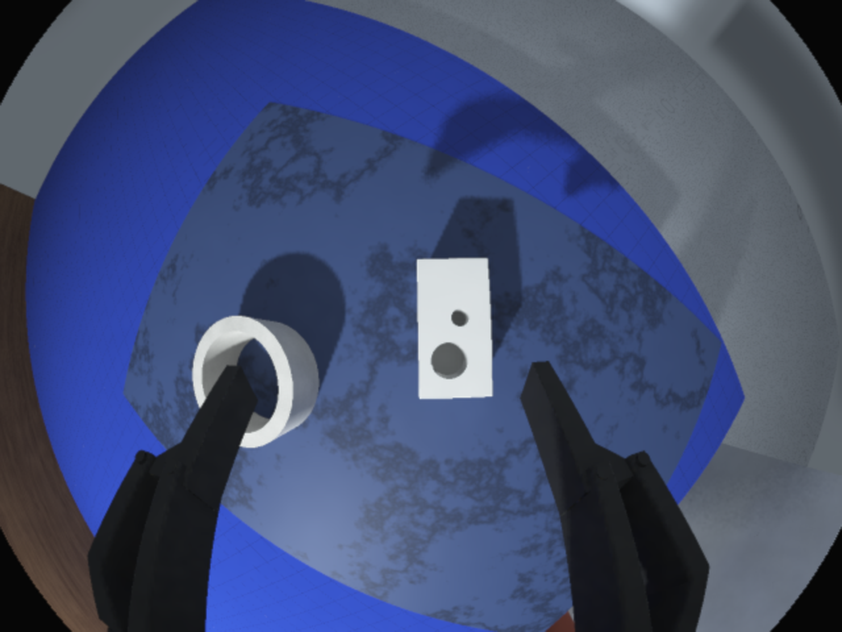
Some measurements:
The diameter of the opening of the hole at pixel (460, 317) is 1 centimeter.
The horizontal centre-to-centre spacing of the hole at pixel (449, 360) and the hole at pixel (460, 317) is 3 centimeters.
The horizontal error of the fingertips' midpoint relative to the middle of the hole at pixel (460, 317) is 5 centimeters.
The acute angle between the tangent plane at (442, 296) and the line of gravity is 90°.
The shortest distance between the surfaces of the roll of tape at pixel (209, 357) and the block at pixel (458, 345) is 8 centimeters.
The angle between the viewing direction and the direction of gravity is 6°.
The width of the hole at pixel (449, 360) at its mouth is 2 centimeters.
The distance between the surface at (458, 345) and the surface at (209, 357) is 19 centimeters.
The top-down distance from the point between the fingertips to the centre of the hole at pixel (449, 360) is 3 centimeters.
